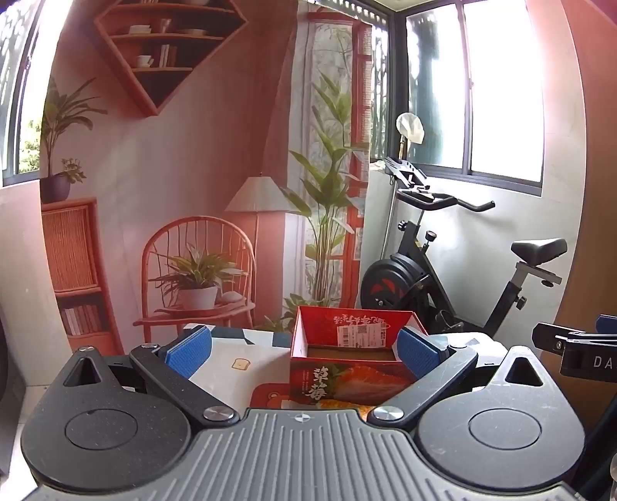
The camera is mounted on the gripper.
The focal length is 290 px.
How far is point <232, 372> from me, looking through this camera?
approximately 647 millimetres
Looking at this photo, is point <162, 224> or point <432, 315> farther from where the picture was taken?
point <432, 315>
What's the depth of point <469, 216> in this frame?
approximately 1306 millimetres
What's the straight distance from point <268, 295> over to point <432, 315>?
approximately 799 millimetres
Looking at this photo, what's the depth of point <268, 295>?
approximately 1123 millimetres
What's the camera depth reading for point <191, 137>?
approximately 803 millimetres
